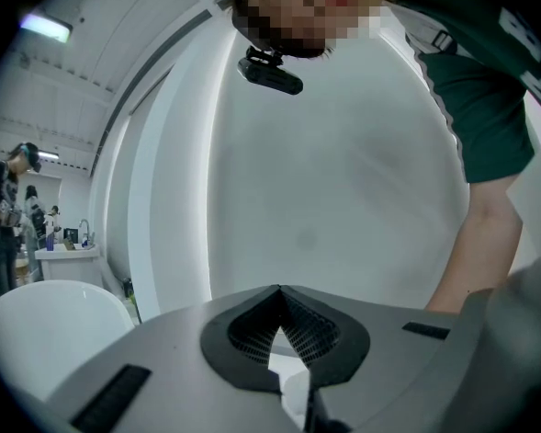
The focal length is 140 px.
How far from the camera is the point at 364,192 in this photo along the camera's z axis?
263 millimetres

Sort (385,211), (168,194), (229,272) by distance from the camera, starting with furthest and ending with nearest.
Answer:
(229,272), (168,194), (385,211)

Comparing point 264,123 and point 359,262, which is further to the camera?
point 264,123

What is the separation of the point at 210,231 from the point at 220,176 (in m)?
0.176

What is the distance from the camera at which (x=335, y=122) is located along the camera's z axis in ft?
0.945

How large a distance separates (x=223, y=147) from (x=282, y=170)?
0.227 meters

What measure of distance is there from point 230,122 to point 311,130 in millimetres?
285

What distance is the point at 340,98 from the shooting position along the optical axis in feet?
0.929

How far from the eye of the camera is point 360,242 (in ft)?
0.859

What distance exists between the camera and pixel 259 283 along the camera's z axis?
1.159 ft

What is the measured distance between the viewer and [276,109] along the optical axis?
353mm

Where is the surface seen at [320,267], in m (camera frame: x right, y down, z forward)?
(0.113, 0.118, 0.294)

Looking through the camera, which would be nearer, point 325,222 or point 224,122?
point 325,222

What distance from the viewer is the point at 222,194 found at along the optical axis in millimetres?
407

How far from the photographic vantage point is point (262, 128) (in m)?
0.367

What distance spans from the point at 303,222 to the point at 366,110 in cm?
33.2

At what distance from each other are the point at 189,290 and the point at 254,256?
21.7 cm

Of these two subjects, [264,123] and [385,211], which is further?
[264,123]

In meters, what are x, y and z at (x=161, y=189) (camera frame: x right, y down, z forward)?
(-0.276, -0.068, 0.299)

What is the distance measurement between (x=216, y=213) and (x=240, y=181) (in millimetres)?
124

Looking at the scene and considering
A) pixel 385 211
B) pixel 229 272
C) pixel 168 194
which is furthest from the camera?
pixel 229 272

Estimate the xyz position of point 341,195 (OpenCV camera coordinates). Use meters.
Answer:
(0.156, -0.047, 0.283)

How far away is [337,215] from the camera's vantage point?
0.285 metres
